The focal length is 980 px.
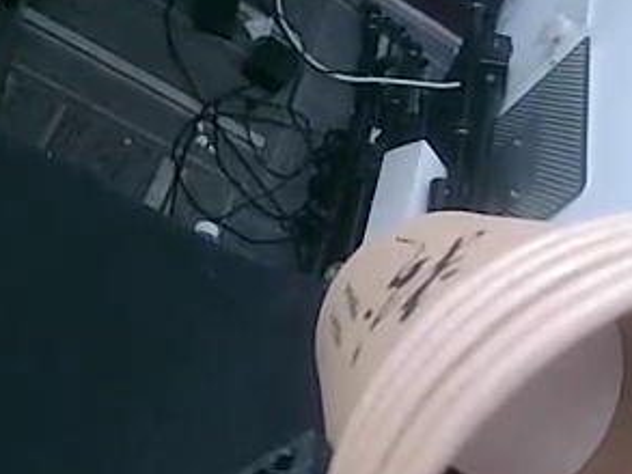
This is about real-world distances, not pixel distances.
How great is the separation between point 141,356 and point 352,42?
4.646 ft

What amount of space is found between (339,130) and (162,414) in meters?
1.26

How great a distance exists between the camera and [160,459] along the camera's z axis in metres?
0.35

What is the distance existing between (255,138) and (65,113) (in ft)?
0.90

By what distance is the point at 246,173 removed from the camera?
1487 mm

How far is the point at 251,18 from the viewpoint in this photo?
1.65m

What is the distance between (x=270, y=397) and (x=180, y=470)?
1.91 inches

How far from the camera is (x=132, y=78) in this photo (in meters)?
1.48

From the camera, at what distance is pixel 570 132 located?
4.183 ft

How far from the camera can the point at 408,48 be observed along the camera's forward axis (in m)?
1.75

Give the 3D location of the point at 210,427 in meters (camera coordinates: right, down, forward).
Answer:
(-0.039, 0.070, 0.361)

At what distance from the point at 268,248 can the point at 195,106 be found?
9.66 inches

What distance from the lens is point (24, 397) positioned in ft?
1.11

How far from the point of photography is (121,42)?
4.936 feet

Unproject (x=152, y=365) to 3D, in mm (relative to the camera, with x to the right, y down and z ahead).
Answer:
(-60, 47, 365)

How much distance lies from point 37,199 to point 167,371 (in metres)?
0.08

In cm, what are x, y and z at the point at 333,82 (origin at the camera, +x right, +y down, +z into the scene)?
(3.0, -25.3, 165.6)

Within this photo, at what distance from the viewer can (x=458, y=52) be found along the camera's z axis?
162.0 cm
